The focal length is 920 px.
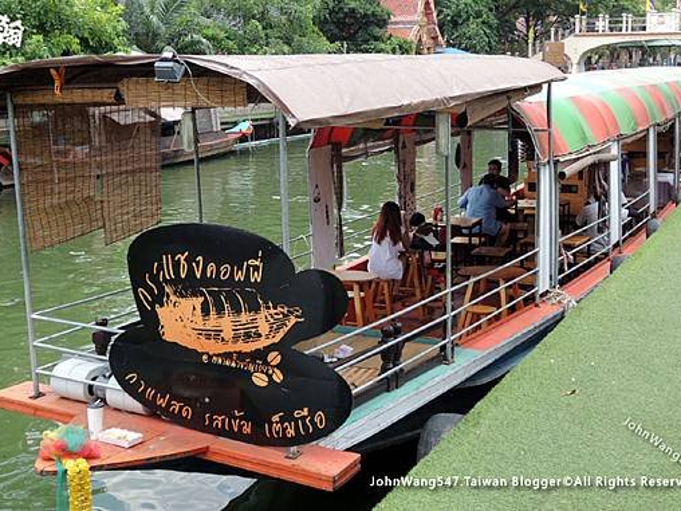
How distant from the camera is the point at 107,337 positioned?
5.40 meters

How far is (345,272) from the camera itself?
23.0 feet

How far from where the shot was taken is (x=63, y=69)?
4549 mm

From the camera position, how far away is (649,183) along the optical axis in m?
10.5

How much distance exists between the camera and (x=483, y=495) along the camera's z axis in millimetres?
4017

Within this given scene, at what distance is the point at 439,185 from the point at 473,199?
10923mm

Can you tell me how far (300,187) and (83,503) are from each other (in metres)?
17.5

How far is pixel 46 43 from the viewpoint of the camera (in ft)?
60.5

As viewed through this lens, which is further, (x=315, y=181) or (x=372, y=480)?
(x=315, y=181)

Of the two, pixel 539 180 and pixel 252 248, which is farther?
pixel 539 180

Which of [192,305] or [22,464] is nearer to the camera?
[192,305]

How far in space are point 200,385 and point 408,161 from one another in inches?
191

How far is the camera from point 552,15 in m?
53.3

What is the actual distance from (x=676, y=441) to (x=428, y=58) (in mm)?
2575

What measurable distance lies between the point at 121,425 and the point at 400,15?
42.4m

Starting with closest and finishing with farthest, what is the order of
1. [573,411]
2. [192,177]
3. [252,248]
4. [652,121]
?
[252,248] < [573,411] < [652,121] < [192,177]

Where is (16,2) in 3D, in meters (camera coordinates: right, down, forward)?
(-6.46, -5.05, 18.25)

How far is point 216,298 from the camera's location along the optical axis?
14.3 feet

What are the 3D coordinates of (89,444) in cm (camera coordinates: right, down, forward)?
(-120, 90, 438)

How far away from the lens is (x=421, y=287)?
7.95 metres

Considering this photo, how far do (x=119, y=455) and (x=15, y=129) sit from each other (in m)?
1.84

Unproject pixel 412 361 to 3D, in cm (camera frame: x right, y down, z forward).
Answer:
(40, 59, 520)

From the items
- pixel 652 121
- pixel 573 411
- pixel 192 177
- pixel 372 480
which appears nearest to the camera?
pixel 573 411
